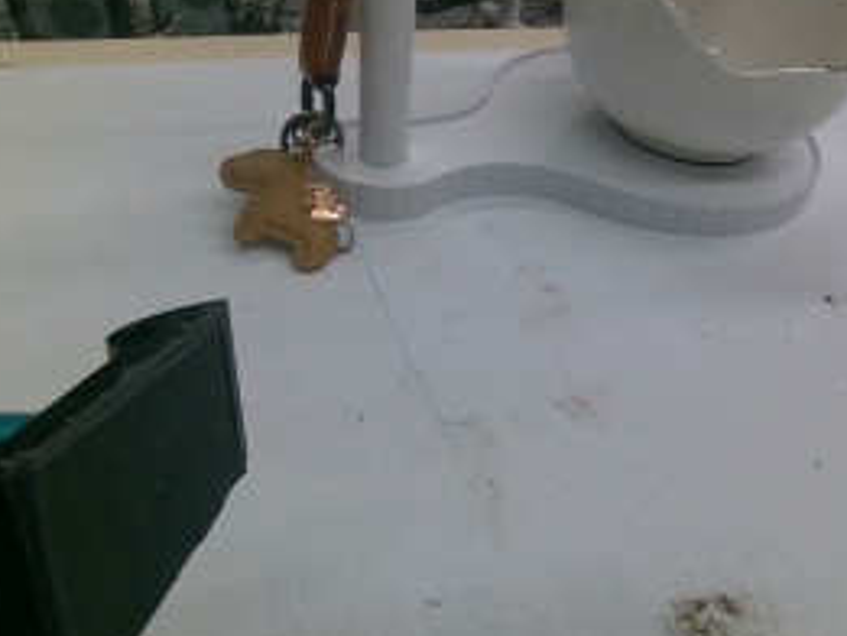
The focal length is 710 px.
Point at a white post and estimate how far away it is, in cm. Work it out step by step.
Position in the image: (387, 150)
Edges: (361, 33), (413, 36)
Span in pixels = √((413 - 361)² + (36 - 33)²) = 52 px
True span ≈ 1.9 cm
Distance = focal length · true span / span in pixels = 710 · 1.9 / 52 = 25.9 cm
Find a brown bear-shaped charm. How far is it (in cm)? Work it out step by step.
Position in the image: (293, 212)
Edges: (235, 222), (336, 198)
Span in pixels = √((336 - 235)² + (222 - 198)²) = 104 px
True span ≈ 3.7 cm
Distance = focal length · true span / span in pixels = 710 · 3.7 / 104 = 25.3 cm
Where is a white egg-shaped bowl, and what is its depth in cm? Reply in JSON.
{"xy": [722, 8], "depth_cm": 35.5}
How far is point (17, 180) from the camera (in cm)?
26.6
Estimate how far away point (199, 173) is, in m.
0.285
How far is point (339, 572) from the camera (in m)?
0.168
